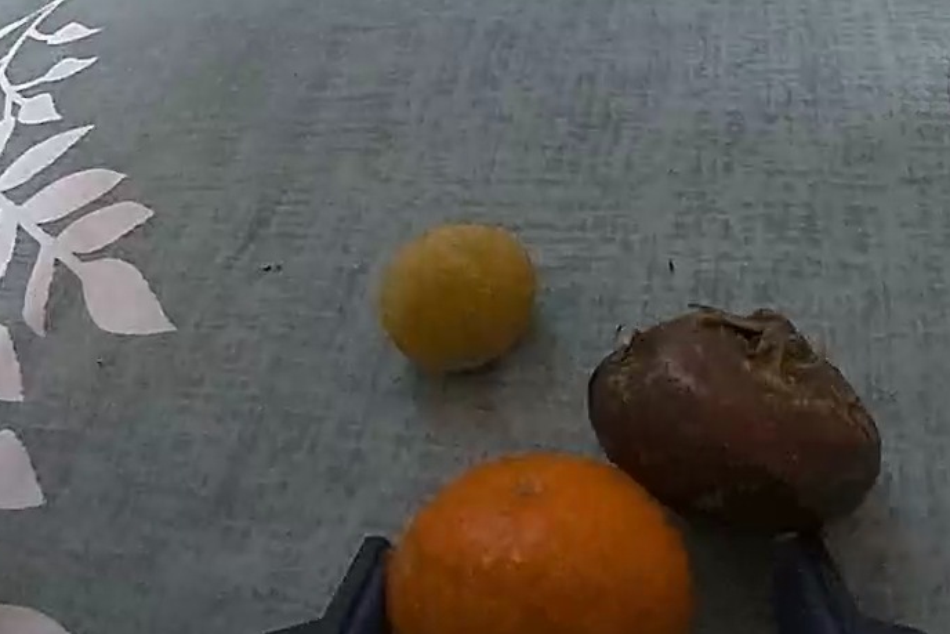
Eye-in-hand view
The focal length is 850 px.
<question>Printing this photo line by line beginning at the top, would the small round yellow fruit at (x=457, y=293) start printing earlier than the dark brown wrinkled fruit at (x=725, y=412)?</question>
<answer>yes</answer>
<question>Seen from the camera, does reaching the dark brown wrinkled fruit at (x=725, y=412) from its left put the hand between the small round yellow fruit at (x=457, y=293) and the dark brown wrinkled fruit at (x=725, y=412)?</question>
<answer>yes</answer>
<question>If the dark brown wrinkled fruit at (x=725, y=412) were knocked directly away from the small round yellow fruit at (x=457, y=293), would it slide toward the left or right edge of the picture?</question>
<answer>right</answer>
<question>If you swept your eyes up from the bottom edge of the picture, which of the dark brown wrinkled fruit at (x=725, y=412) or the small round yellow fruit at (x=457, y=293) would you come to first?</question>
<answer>the dark brown wrinkled fruit</answer>
